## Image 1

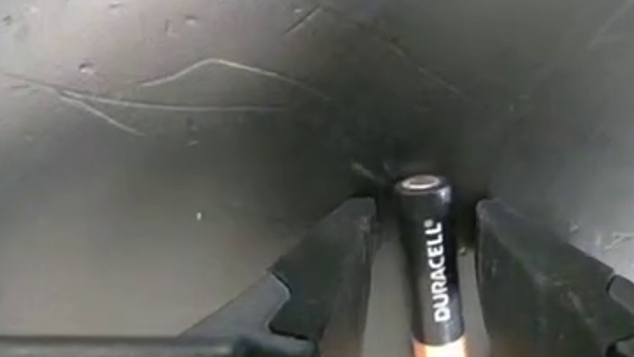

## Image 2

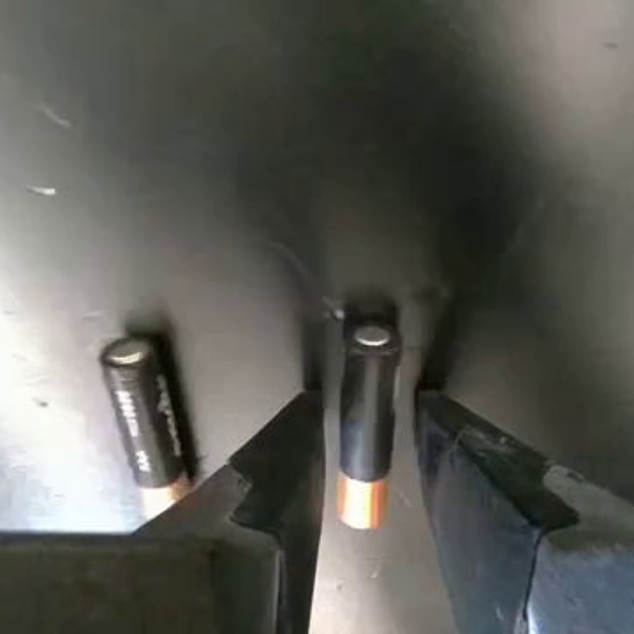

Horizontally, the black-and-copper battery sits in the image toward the left.
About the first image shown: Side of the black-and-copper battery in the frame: right.
